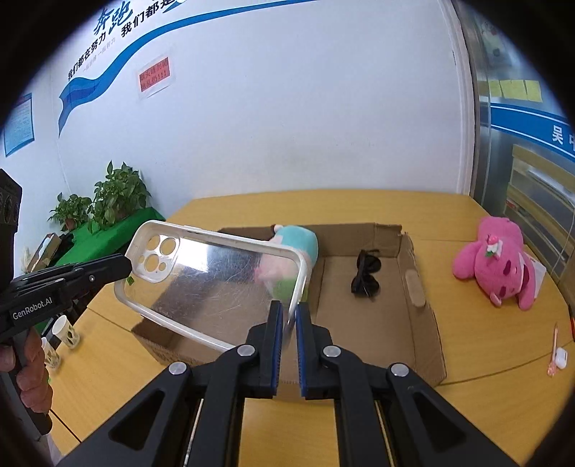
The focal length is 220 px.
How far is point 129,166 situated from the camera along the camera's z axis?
104.5 centimetres

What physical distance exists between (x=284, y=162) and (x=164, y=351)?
837 millimetres

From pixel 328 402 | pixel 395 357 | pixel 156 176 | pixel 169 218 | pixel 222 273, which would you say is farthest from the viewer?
pixel 156 176

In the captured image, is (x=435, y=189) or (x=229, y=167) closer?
(x=435, y=189)

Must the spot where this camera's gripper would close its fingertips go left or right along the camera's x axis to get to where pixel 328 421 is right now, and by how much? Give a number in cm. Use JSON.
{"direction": "right", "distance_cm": 5.0}

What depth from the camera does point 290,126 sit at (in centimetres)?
79.9

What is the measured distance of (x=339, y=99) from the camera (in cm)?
69.4

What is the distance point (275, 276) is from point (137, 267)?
124mm

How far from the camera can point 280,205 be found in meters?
0.83

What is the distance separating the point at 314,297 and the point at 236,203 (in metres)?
0.65

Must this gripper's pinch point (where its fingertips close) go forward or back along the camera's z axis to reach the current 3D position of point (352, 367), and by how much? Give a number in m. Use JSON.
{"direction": "back", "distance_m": 0.063}

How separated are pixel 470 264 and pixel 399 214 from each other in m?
0.33

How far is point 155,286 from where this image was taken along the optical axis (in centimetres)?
15.0

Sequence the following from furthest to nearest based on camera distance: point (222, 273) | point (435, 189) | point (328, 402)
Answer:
point (435, 189)
point (328, 402)
point (222, 273)

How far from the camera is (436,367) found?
0.19 meters

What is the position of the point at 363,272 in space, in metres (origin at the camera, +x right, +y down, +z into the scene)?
(0.149, 0.049, 0.427)

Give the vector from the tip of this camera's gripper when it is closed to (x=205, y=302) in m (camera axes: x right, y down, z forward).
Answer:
(-0.058, 0.000, 0.010)

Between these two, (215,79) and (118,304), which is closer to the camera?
(118,304)

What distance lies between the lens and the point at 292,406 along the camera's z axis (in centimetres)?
24.9

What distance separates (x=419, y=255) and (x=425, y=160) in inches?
20.88

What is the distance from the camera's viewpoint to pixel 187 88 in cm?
74.7

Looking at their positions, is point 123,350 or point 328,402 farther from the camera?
point 123,350

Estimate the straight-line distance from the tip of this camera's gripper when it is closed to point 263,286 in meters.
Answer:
0.02

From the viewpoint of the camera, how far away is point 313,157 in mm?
856

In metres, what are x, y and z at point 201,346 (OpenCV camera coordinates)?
(-0.155, 0.173, 0.341)

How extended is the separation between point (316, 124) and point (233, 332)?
2.809 ft

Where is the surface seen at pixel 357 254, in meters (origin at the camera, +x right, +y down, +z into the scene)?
(0.157, 0.014, 0.494)
